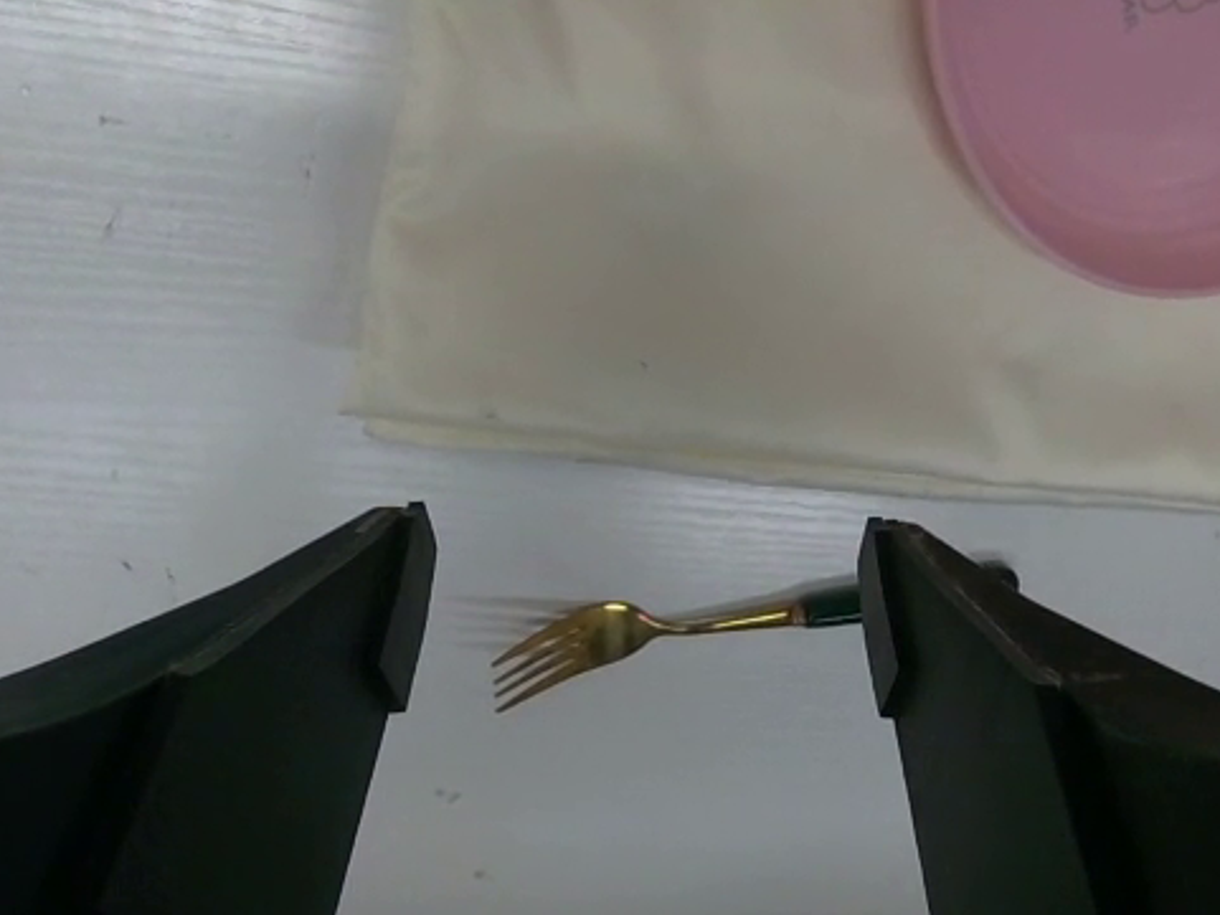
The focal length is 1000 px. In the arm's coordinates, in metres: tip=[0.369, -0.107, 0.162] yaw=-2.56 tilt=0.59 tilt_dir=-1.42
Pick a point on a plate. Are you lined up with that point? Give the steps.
Plate: pixel (1213, 39)
Where the gripper would land: (524, 315)
Error right in the picture ≈ 0.210 m
Error up in the picture ≈ 0.075 m
Picture right, in the arm's axes = (cos(yaw), sin(yaw)) = (cos(-2.56), sin(-2.56)) = (-0.836, -0.549)
Picture up, in the arm's axes = (-sin(yaw), cos(yaw)) = (0.549, -0.836)
Move = error right × picture right + error up × picture up = 0.210 × (-0.836, -0.549) + 0.075 × (0.549, -0.836) = (-0.134, -0.178) m
Goal = tip + move = (0.369, -0.107) + (-0.134, -0.178) = (0.235, -0.285) m
Length of the move = √((-0.134)² + (-0.178)²) = 0.223 m
Lined up (within 0.02 m)? 0.223 ≥ 0.02, so no
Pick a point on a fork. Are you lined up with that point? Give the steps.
Fork: pixel (630, 634)
Where the gripper would land: (524, 315)
Error right in the picture ≈ 0.032 m
Error up in the picture ≈ -0.114 m
Picture right, in the arm's axes = (cos(yaw), sin(yaw)) = (cos(-2.56), sin(-2.56)) = (-0.836, -0.549)
Picture up, in the arm's axes = (-sin(yaw), cos(yaw)) = (0.549, -0.836)
Move = error right × picture right + error up × picture up = 0.032 × (-0.836, -0.549) + (-0.114) × (0.549, -0.836) = (-0.089, 0.078) m
Goal = tip + move = (0.369, -0.107) + (-0.089, 0.078) = (0.280, -0.029) m
Length of the move = √((-0.089)² + 0.078²) = 0.118 m
Lined up (within 0.02 m)? 0.118 ≥ 0.02, so no
